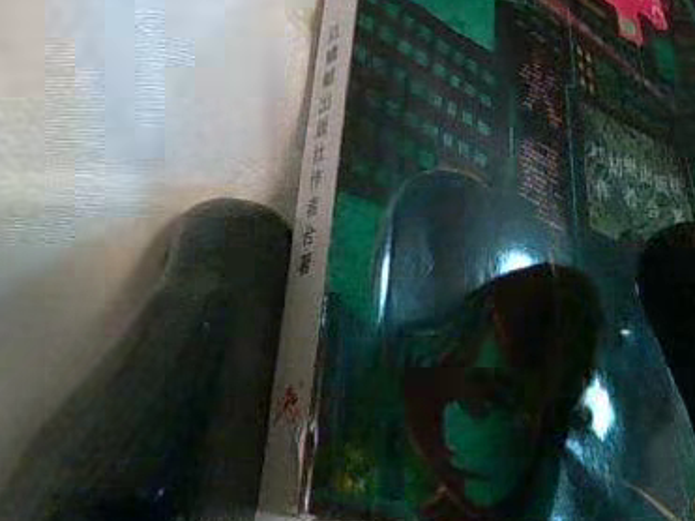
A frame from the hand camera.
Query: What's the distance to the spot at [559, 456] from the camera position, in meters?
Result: 0.104
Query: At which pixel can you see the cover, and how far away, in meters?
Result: [592, 113], 0.125 m
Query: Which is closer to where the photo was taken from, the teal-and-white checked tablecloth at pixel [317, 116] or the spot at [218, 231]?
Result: no teal-and-white checked tablecloth visible
